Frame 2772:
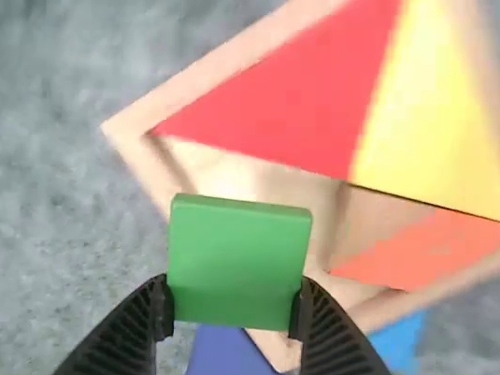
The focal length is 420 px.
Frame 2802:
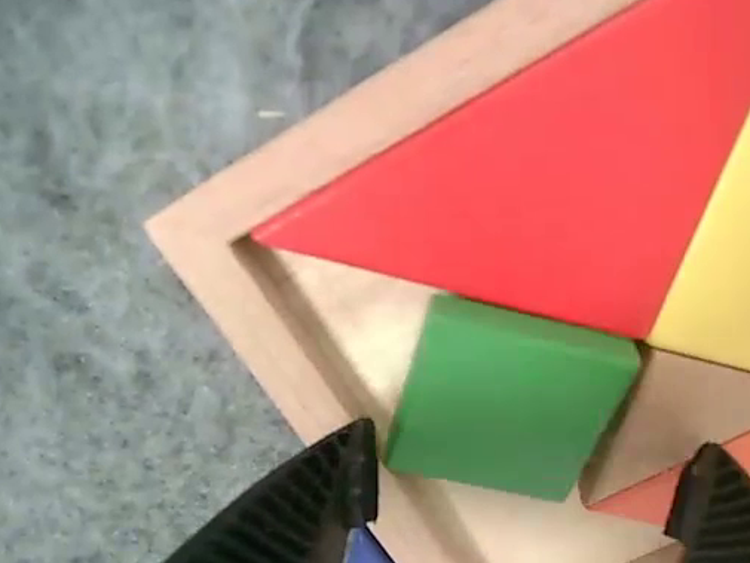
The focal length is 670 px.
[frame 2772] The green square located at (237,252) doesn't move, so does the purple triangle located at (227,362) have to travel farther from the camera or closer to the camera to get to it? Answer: Closer.
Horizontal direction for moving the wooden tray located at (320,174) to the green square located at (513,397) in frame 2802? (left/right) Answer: Right.
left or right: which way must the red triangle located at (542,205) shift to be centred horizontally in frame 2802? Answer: Left.
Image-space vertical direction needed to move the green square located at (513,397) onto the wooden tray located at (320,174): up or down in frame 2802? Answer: Up.
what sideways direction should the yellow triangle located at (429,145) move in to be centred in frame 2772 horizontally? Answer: Left.
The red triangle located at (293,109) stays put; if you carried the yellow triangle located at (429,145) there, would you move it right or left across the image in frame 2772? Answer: Left.
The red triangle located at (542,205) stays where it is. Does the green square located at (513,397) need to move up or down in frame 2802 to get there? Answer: Up.
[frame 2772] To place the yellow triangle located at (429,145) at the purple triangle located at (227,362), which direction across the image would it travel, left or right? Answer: Left.
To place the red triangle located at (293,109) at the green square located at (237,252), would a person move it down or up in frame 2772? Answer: Down.
